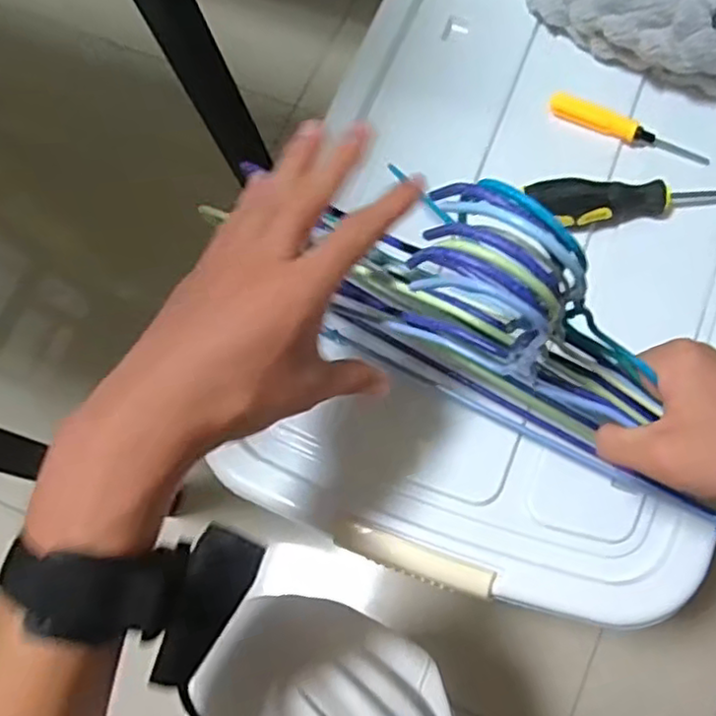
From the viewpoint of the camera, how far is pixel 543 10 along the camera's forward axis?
544 mm

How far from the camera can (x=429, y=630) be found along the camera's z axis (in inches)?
25.58

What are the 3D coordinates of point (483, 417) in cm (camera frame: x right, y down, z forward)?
(8.9, 4.3, 44.9)

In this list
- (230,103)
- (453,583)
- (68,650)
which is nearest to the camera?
(68,650)

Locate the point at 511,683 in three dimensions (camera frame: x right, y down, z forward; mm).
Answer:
(161, 339, 641)

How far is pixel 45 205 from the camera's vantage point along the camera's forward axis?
1.922 m

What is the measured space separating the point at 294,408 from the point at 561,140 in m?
0.340

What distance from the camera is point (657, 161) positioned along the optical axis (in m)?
0.503

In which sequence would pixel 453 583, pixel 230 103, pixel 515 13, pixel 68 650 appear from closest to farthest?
pixel 68 650, pixel 453 583, pixel 515 13, pixel 230 103

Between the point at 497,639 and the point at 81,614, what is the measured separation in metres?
0.494

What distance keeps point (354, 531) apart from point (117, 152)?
177.0cm

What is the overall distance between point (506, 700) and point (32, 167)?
1728 mm

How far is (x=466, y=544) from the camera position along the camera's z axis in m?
0.428

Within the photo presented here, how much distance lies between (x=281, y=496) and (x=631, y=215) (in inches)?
12.57

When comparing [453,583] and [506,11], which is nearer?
[453,583]

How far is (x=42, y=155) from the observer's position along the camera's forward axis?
187.4cm

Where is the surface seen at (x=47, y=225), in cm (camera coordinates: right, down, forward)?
(-75.8, -31.8, 193.4)

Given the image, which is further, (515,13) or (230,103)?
(230,103)

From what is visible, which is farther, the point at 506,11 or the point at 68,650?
the point at 506,11

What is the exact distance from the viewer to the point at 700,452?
278 mm

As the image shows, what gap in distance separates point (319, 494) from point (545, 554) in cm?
15.9

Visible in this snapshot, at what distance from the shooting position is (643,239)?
0.489 metres

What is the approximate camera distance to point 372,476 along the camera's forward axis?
1.517 ft
